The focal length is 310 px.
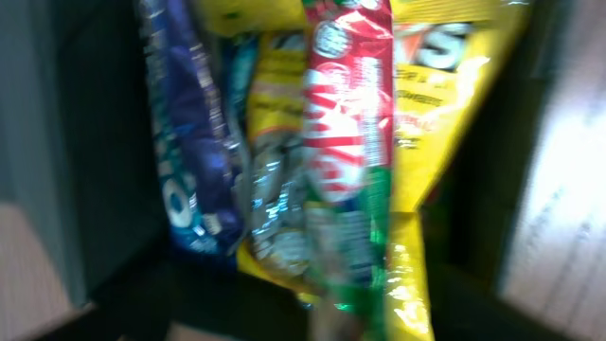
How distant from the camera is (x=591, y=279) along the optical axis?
0.164 metres

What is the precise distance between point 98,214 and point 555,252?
9.60 inches

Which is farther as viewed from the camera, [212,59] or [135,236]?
[135,236]

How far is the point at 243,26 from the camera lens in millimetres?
135

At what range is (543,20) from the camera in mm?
82

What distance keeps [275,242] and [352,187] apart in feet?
0.200

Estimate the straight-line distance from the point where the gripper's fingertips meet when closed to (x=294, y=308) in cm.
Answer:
6.8

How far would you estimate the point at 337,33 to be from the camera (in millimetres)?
94

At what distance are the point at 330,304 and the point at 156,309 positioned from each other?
6.0cm

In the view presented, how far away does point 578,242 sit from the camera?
16.2 centimetres

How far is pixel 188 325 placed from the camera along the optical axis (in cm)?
14.3

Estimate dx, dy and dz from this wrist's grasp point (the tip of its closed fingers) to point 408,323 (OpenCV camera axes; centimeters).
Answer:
(3.8, 2.0, 1.3)

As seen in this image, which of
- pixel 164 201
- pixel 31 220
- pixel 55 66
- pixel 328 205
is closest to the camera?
pixel 328 205

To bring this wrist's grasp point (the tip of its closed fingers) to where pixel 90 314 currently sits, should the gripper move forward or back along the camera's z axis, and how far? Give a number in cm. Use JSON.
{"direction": "back", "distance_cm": 3.3}

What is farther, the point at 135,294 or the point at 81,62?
the point at 81,62

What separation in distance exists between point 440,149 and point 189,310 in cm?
13.7

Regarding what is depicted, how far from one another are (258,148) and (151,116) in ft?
0.231

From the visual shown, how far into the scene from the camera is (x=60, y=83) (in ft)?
0.439

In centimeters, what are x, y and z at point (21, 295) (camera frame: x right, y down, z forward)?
(-27.3, 11.9, 29.3)

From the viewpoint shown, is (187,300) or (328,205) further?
(187,300)

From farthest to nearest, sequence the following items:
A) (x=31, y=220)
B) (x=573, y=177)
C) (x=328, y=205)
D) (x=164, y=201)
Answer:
(x=31, y=220) > (x=164, y=201) > (x=573, y=177) > (x=328, y=205)

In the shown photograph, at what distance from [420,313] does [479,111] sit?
0.081 metres

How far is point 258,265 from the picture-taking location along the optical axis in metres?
0.154

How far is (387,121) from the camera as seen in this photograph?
9.9cm

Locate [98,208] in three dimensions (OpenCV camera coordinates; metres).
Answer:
(-0.106, 0.019, 0.157)

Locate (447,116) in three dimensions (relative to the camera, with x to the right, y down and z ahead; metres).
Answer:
(0.052, -0.020, 0.113)

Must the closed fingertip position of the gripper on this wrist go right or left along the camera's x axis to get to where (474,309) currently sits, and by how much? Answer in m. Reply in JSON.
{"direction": "right", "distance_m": 0.042}
